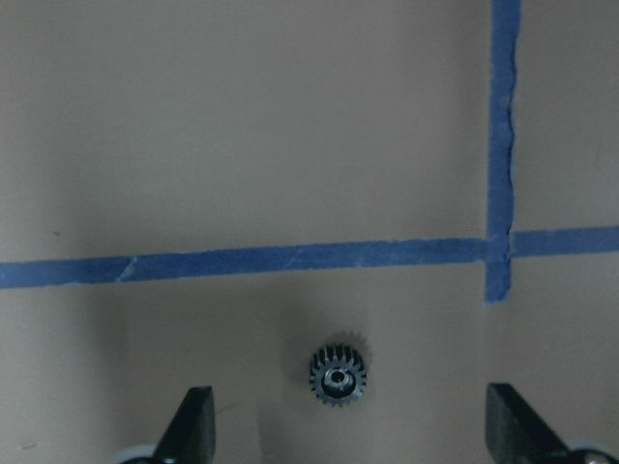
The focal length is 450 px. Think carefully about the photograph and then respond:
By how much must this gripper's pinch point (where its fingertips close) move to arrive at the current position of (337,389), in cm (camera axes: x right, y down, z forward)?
(-0.3, 0.3, 1.5)

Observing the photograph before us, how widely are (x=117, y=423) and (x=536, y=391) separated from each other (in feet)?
0.56

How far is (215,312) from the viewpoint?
0.17m

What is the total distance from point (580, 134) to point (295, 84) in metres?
0.10

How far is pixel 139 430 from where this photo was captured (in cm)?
18.4

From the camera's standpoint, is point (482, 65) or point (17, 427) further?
point (17, 427)

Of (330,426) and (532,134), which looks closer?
(532,134)

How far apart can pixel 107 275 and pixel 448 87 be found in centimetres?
14.2

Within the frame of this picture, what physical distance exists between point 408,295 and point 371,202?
39 millimetres

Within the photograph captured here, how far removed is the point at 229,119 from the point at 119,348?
0.10 m

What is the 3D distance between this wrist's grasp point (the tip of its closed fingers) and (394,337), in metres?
0.03

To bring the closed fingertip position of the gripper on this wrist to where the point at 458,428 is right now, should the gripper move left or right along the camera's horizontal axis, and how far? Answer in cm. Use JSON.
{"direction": "right", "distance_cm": 4.8}

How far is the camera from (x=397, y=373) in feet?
0.59

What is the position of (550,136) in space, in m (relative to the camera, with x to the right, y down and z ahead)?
(0.086, -0.035, 0.161)

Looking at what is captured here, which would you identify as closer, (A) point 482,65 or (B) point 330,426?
(A) point 482,65

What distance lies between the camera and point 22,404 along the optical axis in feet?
0.59

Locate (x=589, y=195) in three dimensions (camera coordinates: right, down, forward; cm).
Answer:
(10.2, -1.4, 16.5)

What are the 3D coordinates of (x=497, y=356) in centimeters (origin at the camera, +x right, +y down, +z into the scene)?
(7.4, 4.9, 17.8)

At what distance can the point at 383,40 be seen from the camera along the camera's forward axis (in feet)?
0.50

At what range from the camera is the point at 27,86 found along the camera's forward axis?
156mm

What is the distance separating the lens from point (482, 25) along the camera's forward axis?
0.501 ft

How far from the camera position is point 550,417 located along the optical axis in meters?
0.18

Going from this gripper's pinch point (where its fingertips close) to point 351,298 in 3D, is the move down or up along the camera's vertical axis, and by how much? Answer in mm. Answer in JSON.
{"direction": "up", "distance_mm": 33}

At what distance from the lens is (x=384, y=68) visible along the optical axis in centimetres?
15.6

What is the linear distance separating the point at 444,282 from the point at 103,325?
0.436ft
